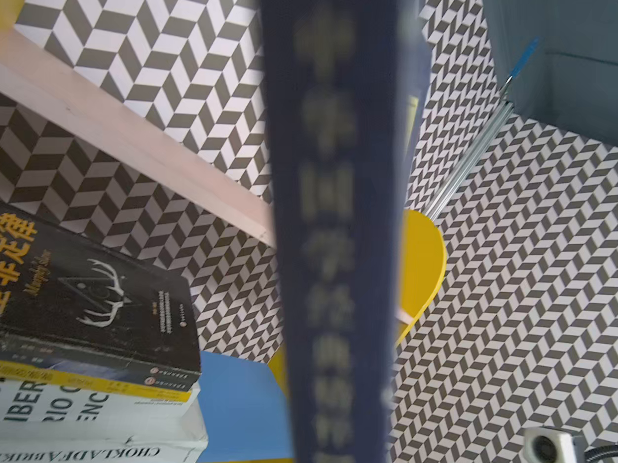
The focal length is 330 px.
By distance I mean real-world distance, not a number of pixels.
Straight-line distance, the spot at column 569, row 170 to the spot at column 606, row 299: 278mm.
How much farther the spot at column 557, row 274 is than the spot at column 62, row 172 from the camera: 286mm.
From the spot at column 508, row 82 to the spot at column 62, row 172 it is 966mm.
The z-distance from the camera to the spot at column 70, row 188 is 429mm.
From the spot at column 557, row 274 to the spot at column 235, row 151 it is 702mm.
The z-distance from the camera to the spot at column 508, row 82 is 871mm.
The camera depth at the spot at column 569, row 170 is 755mm.
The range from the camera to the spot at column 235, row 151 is 503mm.
